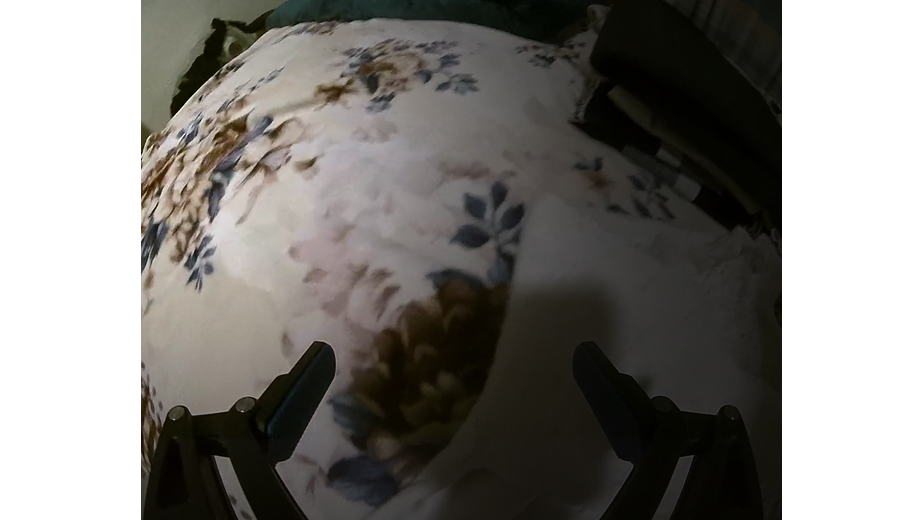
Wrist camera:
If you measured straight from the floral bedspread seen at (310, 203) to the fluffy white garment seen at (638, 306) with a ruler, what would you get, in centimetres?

26.8

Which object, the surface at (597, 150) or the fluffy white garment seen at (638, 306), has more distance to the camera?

surface at (597, 150)

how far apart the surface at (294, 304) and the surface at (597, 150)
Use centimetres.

29.4

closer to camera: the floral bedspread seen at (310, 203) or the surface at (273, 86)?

floral bedspread seen at (310, 203)

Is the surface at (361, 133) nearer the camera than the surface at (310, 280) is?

No.

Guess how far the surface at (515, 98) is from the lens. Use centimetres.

27.0

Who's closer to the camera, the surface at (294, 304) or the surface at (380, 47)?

surface at (294, 304)

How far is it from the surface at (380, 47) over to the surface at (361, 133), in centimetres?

20.9

